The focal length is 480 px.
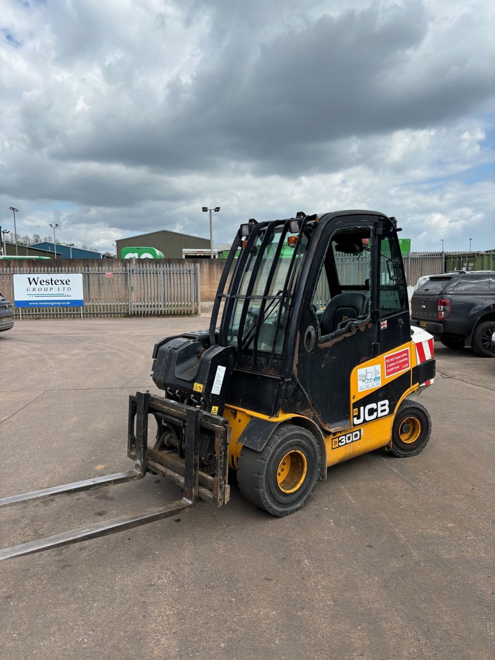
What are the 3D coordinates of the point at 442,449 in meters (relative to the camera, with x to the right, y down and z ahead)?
(2.17, 1.33, 5.32)

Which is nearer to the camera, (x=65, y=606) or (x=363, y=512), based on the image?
(x=65, y=606)

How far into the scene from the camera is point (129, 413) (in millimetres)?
4172

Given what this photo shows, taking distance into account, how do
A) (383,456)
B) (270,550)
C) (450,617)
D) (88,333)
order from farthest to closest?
(88,333) → (383,456) → (270,550) → (450,617)

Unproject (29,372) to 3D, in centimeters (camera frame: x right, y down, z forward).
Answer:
(-440, 85, 971)

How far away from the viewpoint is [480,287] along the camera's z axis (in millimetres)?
11094

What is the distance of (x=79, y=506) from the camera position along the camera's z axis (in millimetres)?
4043

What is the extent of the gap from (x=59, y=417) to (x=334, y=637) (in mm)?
5117

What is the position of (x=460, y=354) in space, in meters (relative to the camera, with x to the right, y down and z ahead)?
(5.14, 0.59, 11.59)

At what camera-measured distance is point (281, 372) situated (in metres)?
3.71

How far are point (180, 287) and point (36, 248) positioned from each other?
5673 centimetres

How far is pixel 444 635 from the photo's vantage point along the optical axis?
100 inches

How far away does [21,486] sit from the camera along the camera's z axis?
4.38m

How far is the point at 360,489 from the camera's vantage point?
14.2 ft

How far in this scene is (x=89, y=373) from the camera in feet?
31.2

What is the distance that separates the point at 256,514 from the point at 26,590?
5.56ft

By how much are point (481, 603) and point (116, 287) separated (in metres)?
20.6

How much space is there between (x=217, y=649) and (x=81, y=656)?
68 centimetres

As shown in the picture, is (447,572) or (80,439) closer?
(447,572)

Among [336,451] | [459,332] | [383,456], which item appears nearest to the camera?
[336,451]

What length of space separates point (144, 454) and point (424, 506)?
7.75ft

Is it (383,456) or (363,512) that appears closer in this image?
(363,512)

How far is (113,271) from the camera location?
21.5m
